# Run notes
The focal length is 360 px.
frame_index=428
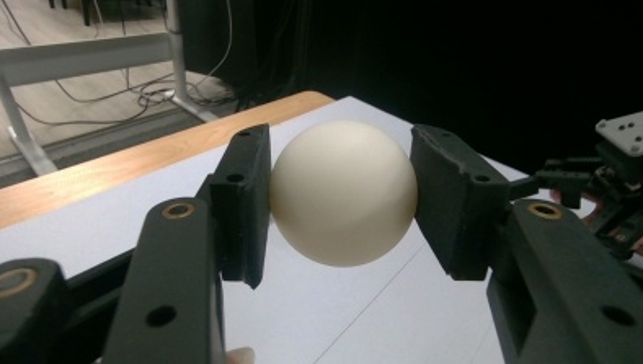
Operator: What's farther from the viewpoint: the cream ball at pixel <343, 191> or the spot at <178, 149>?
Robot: The spot at <178, 149>
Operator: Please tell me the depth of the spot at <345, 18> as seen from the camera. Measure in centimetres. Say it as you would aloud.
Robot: One hundred fifty centimetres
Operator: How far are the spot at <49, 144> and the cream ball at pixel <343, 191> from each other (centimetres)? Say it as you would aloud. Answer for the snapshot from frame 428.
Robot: One hundred ninety-eight centimetres
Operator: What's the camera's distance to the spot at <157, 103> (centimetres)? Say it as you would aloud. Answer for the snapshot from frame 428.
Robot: Two hundred nine centimetres
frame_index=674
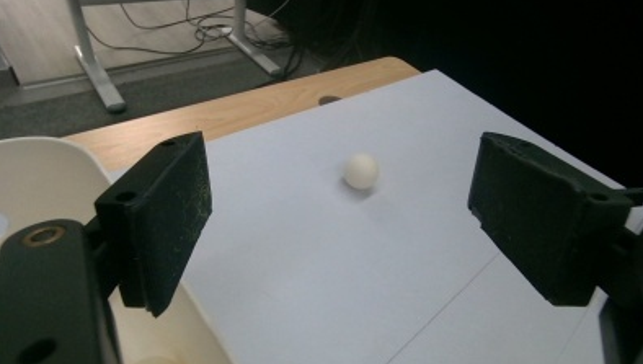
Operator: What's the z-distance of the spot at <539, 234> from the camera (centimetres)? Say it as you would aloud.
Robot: Eight centimetres
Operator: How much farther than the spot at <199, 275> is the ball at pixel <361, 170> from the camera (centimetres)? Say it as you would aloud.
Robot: Nine centimetres
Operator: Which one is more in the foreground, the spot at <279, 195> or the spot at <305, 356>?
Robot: The spot at <305, 356>
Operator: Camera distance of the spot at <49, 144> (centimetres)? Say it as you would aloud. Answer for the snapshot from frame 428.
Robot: One hundred sixty-one centimetres
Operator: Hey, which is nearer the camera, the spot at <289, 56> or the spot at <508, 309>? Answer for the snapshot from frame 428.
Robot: The spot at <508, 309>
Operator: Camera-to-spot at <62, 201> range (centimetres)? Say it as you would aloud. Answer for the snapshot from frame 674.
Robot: Twenty centimetres
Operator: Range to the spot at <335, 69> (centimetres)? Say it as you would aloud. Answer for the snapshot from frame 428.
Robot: One hundred sixty-three centimetres
